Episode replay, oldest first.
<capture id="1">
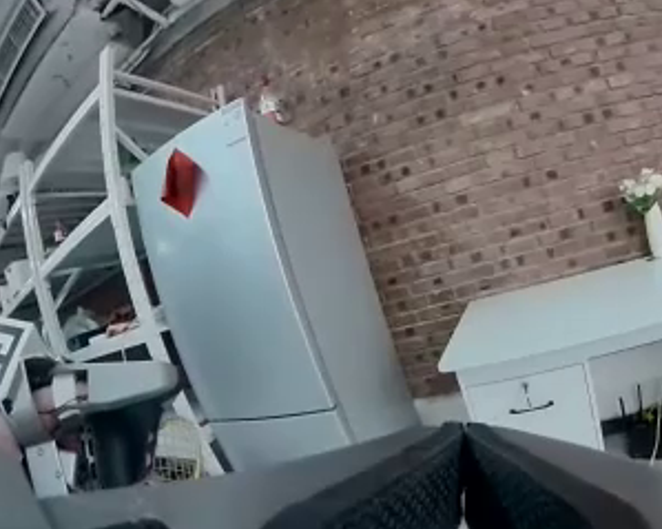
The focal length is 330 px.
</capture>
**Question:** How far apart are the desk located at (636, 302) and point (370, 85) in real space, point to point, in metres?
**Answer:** 1.274

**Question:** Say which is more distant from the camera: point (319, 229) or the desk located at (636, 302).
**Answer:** point (319, 229)

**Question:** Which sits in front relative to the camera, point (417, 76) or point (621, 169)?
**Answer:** point (621, 169)

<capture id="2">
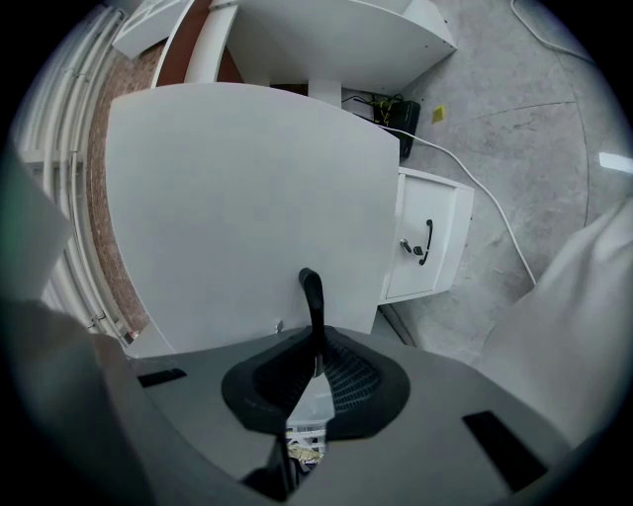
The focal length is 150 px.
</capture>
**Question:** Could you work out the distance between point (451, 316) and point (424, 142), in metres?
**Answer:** 0.634

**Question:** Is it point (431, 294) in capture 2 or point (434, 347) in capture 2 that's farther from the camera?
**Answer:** point (434, 347) in capture 2

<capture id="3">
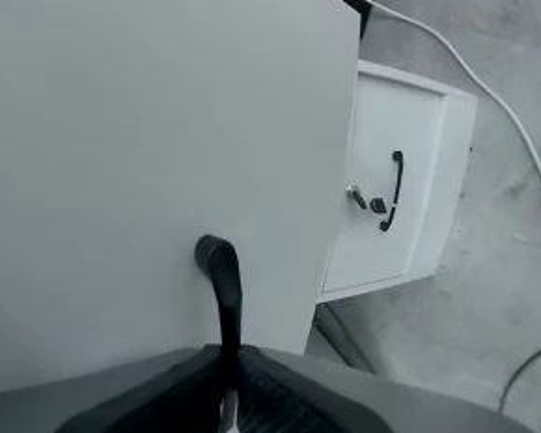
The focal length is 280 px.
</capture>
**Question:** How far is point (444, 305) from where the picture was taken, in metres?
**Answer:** 0.497

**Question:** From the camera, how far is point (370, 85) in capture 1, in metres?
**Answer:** 1.314

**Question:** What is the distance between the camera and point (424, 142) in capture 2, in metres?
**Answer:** 0.407

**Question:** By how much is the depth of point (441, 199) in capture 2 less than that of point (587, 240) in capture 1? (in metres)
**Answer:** 0.688

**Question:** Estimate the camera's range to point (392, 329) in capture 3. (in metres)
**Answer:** 0.632

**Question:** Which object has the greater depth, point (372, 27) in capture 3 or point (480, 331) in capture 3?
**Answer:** point (372, 27) in capture 3

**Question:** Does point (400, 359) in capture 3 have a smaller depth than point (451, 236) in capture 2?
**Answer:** nope

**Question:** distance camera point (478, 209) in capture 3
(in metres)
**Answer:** 0.424

